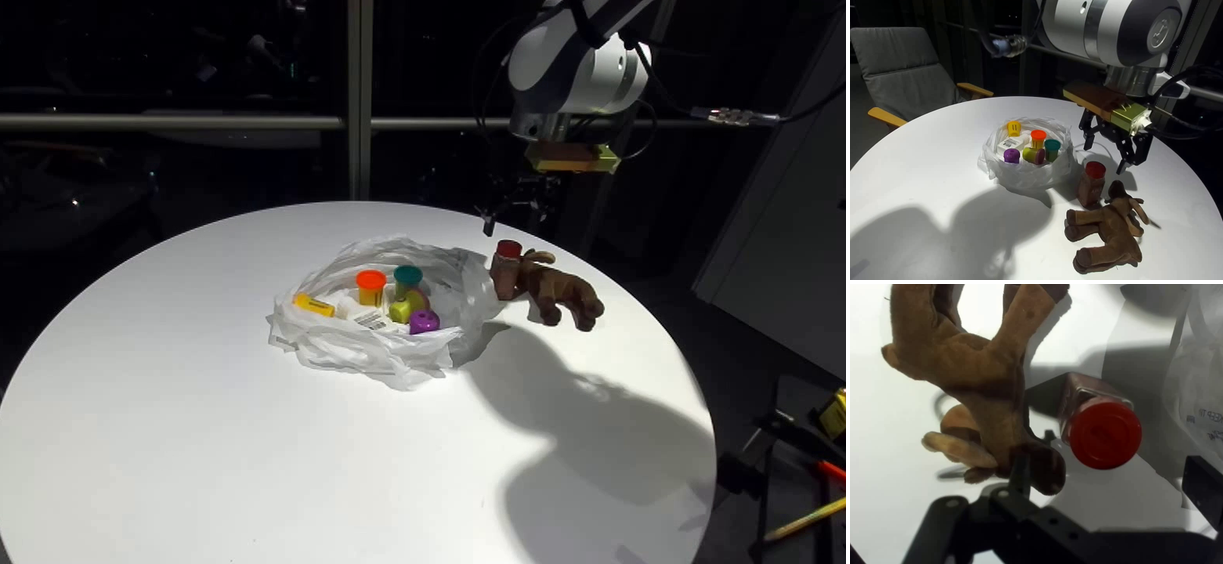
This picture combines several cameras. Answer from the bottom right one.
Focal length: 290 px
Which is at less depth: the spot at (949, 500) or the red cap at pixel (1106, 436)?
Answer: It's the spot at (949, 500).
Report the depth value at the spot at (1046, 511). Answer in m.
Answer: Somewhere near 0.096 m.
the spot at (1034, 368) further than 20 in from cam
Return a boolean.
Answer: false
